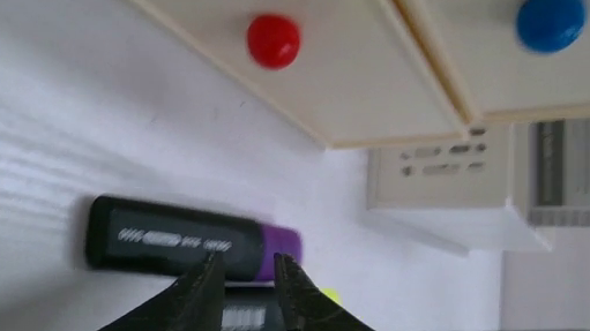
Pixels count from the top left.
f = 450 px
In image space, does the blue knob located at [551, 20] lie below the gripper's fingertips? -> No.
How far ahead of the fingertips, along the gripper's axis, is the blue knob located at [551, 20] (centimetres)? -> Something like 4.8 cm.
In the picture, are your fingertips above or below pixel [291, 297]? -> In the picture, the fingertips are above pixel [291, 297].
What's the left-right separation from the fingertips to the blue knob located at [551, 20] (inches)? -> 3.7 in right, more or less.
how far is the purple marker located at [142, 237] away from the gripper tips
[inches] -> The gap is 1.4 in.
